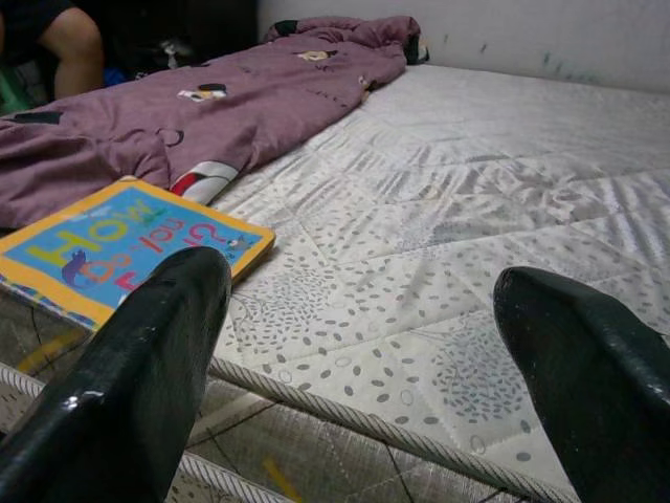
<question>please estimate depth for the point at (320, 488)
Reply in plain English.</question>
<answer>From where the picture was taken, the point at (320, 488) is about 10.2 in away.</answer>
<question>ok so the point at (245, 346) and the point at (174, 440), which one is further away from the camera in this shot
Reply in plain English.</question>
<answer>Of the pair the point at (245, 346) and the point at (174, 440), the one farther out is the point at (245, 346).</answer>
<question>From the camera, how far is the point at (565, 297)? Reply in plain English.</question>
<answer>From where the picture was taken, the point at (565, 297) is about 3.0 in away.</answer>
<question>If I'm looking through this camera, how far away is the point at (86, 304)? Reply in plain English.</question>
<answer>Along the camera's viewing axis, the point at (86, 304) is 12.3 in out.</answer>
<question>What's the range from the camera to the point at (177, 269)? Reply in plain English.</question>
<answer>The camera sees the point at (177, 269) at a depth of 3.2 in.</answer>
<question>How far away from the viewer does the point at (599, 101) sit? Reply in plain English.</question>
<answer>The range from the camera to the point at (599, 101) is 41.6 in.</answer>
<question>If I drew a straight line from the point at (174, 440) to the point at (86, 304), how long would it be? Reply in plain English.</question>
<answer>The point at (86, 304) lies at a distance from the point at (174, 440) of about 11.3 in.</answer>
